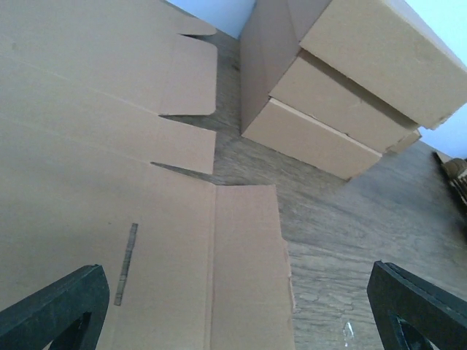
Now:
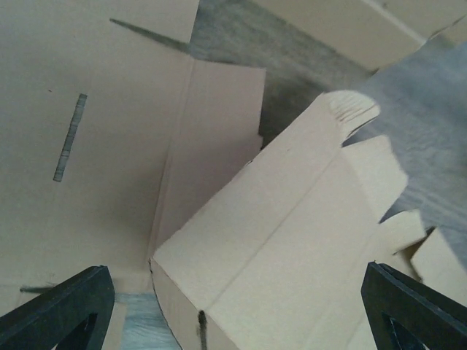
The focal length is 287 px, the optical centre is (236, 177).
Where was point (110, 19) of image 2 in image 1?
[151, 162]
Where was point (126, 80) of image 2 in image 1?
[167, 208]
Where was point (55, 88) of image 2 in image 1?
[112, 220]
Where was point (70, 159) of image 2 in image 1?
[127, 282]
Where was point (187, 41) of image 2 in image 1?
[210, 173]
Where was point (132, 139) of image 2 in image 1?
[177, 258]
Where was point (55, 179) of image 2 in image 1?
[115, 303]
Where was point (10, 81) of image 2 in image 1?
[78, 218]
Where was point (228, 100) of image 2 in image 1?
[251, 215]
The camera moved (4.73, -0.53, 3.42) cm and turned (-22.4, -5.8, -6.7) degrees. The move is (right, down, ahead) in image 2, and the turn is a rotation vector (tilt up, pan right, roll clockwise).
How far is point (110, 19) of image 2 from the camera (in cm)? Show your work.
Same point in image 1: (151, 162)
Lens distortion: small
Corrected for the turn = (151, 162) rotated by (22.4, 5.8, 6.7) degrees = (184, 33)
Parallax in x = 184 - 110 = 74 px
Pixels from centre = 184 - 236 = -52 px
Depth = (focal length · move right - pixels from centre · move ahead) / parallax = (287 · 4.73 - (-52) · 3.42) / 74 = (1357.51 - (-177.84)) / 74 = 1535.35 / 74 = 20.7 cm
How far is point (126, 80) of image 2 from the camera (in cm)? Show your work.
Same point in image 1: (167, 208)
Lens distortion: small
Corrected for the turn = (167, 208) rotated by (22.4, 5.8, 6.7) degrees = (199, 87)
Parallax in x = 199 - 126 = 73 px
Pixels from centre = 199 - 236 = -37 px
Depth = (focal length · move right - pixels from centre · move ahead) / parallax = (287 · 4.73 - (-37) · 3.42) / 73 = (1357.51 - (-126.54)) / 73 = 1484.05 / 73 = 20.3 cm
